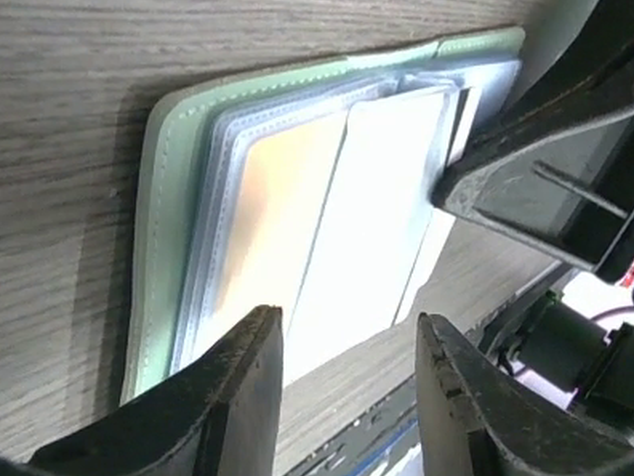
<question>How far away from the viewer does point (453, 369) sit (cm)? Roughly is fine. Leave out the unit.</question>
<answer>10</answer>
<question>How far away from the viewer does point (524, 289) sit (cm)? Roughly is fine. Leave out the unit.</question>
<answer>54</answer>
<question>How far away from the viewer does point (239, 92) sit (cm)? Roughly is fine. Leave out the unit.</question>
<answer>13</answer>
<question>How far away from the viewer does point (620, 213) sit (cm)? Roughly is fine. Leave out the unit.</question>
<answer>24</answer>
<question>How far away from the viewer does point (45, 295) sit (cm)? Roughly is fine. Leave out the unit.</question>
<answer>13</answer>
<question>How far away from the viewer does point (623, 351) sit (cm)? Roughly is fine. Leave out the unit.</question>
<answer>52</answer>
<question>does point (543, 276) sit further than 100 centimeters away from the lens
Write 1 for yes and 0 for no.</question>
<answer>0</answer>
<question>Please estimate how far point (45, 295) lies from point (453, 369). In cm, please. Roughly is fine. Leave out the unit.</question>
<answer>7</answer>
